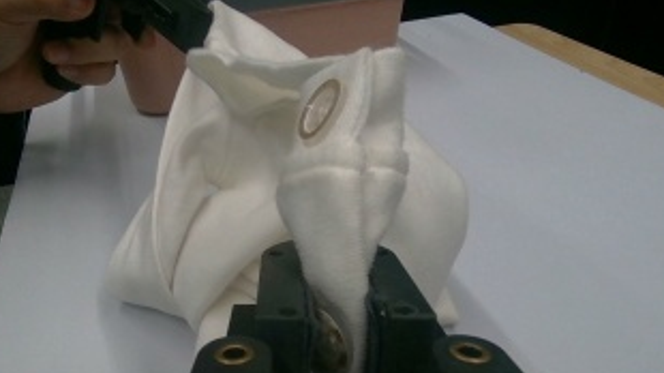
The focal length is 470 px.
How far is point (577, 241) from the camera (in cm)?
26.0
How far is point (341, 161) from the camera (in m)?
0.09
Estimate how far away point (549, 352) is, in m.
0.21
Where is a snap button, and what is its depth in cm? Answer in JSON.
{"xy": [318, 112], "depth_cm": 10.0}
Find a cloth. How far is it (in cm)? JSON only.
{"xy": [264, 178], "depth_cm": 15.7}
